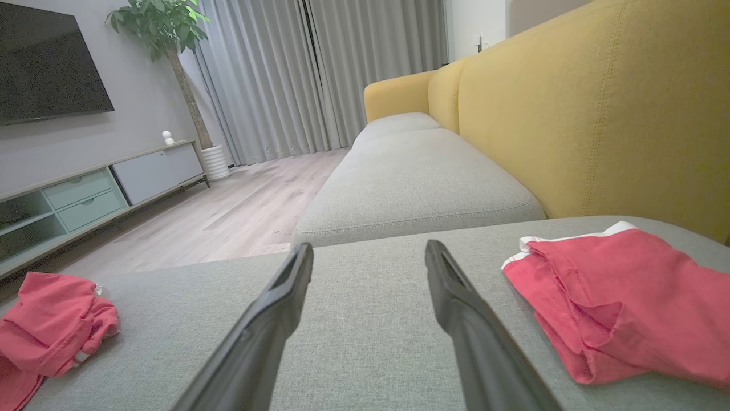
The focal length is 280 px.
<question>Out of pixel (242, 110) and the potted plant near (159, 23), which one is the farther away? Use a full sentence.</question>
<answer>In this photo, of pixel (242, 110) and the potted plant near (159, 23), the more distant one is pixel (242, 110).</answer>
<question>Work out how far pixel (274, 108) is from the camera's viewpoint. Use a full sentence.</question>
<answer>Relative to the camera, pixel (274, 108) sits at a depth of 353 cm.</answer>
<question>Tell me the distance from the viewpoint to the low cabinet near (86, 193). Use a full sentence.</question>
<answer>The low cabinet near (86, 193) sits 174 cm from the camera.</answer>
